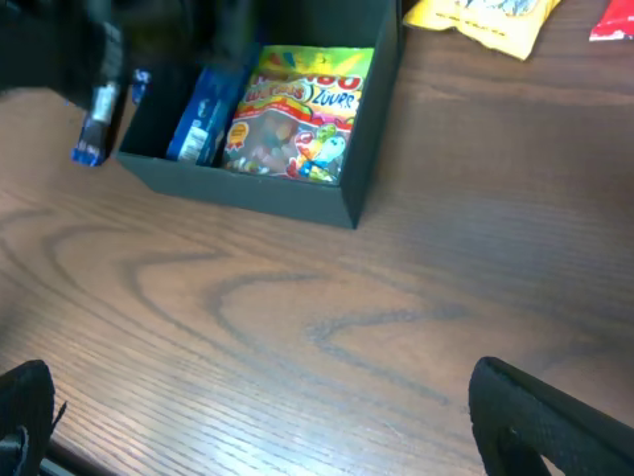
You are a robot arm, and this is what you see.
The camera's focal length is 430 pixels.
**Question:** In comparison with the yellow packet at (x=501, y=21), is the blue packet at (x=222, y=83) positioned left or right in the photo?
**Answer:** left

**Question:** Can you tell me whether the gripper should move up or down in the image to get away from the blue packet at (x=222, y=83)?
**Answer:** down

